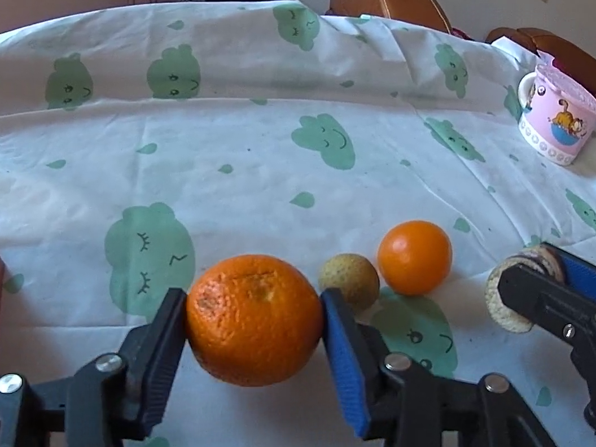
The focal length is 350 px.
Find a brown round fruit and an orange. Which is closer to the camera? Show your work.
Brown round fruit: at (352, 275), depth: about 13.9 cm
Orange: at (255, 313), depth: about 10.0 cm
Comparison: 10.0 < 13.9
Answer: orange
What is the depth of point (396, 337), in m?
0.140
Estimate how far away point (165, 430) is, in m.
0.105
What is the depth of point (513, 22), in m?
1.786
